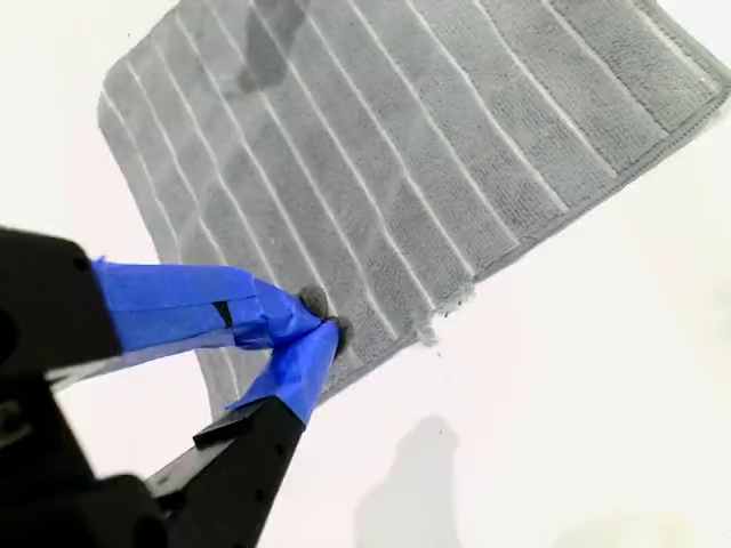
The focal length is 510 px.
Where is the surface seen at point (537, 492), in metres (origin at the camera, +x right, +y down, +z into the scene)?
(0.071, 0.093, 0.220)

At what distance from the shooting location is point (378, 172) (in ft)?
0.873

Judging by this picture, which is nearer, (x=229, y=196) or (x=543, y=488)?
(x=543, y=488)

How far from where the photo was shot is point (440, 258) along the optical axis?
247 mm

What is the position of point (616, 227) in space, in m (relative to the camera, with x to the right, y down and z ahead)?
(0.102, -0.019, 0.216)

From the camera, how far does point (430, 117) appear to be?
0.843 ft

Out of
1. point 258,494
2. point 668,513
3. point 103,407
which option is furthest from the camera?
point 103,407

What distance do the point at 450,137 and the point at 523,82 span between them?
40mm

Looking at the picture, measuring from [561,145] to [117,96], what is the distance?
312 mm

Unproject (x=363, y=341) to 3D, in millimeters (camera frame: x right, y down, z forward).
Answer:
(-3, 35, 260)

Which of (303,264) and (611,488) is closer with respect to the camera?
(611,488)

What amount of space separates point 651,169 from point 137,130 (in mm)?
317

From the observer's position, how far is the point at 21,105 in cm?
43.2

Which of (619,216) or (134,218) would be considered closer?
(619,216)

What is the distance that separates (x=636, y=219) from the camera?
0.213 m

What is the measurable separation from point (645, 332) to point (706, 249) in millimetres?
39

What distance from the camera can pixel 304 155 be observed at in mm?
288

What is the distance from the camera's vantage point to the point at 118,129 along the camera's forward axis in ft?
1.209

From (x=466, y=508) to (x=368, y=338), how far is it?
0.089m

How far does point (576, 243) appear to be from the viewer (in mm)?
222

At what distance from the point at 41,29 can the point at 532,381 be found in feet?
1.562

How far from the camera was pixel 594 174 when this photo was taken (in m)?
0.219

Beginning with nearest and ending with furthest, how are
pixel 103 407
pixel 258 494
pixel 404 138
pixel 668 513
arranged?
1. pixel 258 494
2. pixel 668 513
3. pixel 404 138
4. pixel 103 407
